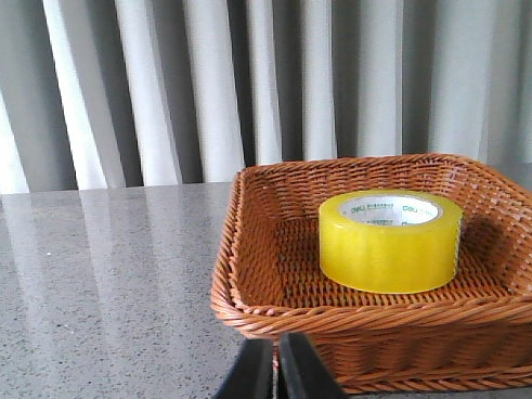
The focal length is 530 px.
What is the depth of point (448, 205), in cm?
43.1
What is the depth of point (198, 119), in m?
0.769
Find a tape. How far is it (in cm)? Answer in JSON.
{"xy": [387, 241], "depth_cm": 38.1}
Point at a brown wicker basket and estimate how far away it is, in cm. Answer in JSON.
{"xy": [481, 335], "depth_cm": 28.2}
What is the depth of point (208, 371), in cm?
34.2
